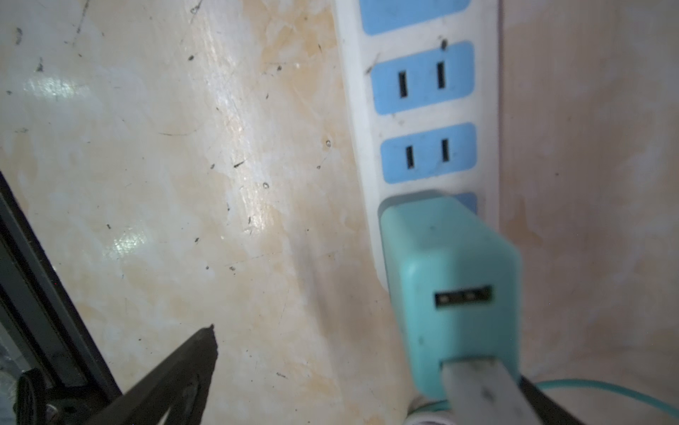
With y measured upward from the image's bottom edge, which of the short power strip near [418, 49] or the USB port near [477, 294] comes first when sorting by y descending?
the short power strip
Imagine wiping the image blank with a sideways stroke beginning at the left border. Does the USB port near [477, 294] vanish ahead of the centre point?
no
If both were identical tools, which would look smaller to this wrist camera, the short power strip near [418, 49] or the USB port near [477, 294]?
the short power strip
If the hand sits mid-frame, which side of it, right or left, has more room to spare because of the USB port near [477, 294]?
left
